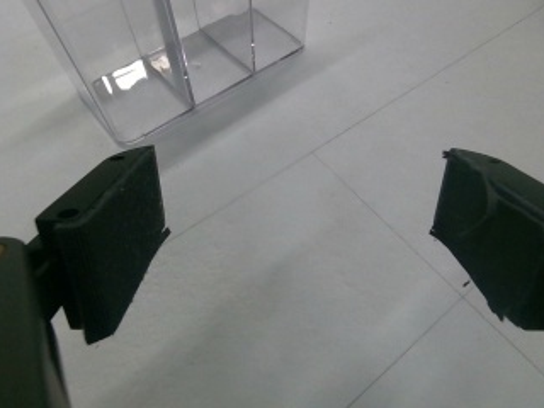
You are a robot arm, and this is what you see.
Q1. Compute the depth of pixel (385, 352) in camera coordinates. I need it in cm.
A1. Approx. 13.2 centimeters

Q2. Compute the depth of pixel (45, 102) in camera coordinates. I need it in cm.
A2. Approx. 20.3 centimeters

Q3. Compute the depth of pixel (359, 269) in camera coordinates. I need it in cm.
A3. Approx. 15.0 centimeters

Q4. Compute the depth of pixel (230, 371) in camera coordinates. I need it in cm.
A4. Approx. 13.0 centimeters

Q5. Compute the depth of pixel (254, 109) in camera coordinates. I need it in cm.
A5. Approx. 19.9 centimeters

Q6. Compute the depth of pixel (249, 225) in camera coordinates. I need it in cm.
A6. Approx. 16.1 centimeters

